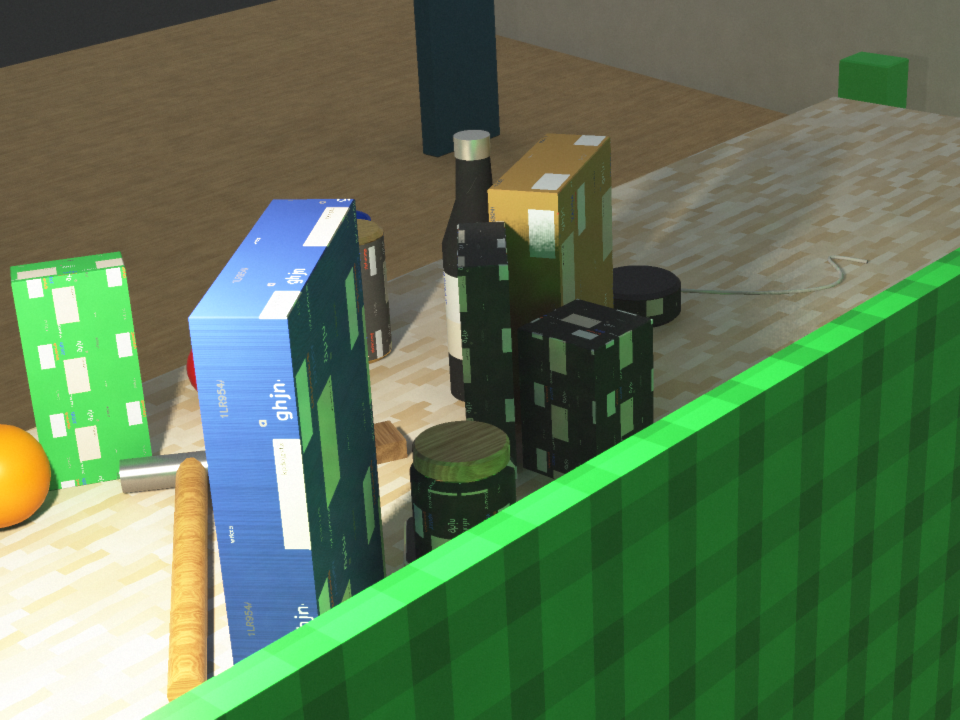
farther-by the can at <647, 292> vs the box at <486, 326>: 30 centimetres
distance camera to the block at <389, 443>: 134 centimetres
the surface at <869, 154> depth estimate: 203 centimetres
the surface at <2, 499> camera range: 124 centimetres
